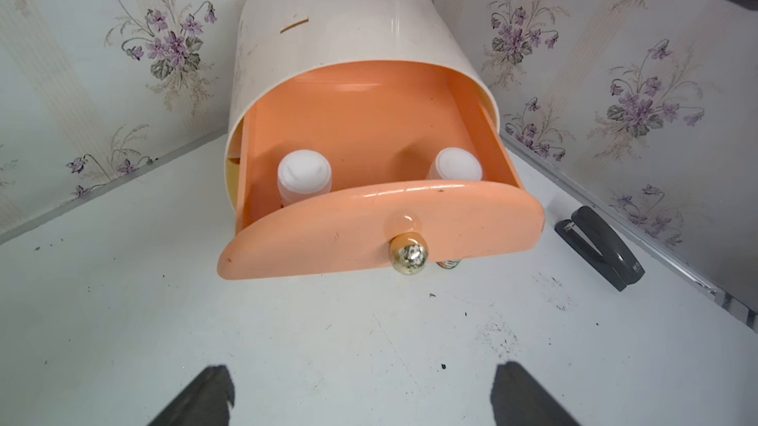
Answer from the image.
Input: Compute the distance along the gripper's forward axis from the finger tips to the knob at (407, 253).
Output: 9.3 centimeters
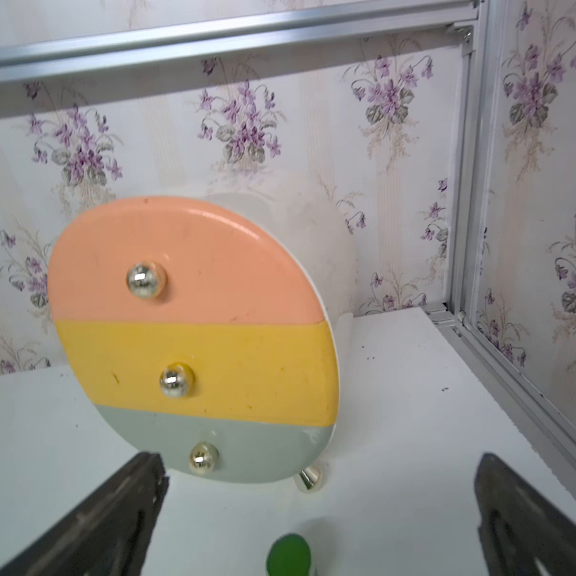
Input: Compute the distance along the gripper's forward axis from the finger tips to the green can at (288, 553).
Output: 6.0 centimeters
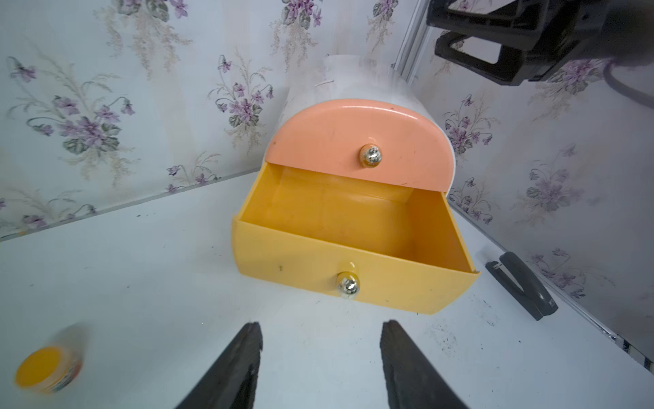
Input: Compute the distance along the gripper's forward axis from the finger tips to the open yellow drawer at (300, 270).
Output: 10.6 centimeters
